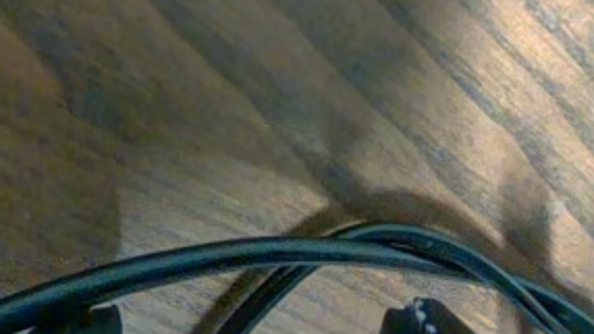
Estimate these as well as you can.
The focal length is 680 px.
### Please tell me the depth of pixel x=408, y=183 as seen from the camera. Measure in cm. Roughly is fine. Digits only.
13

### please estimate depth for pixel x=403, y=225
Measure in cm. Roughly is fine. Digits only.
13

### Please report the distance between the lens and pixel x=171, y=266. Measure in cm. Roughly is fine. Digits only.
11

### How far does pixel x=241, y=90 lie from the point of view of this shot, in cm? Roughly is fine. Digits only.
11

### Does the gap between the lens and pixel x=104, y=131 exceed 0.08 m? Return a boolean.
True

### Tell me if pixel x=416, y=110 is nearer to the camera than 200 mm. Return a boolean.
True

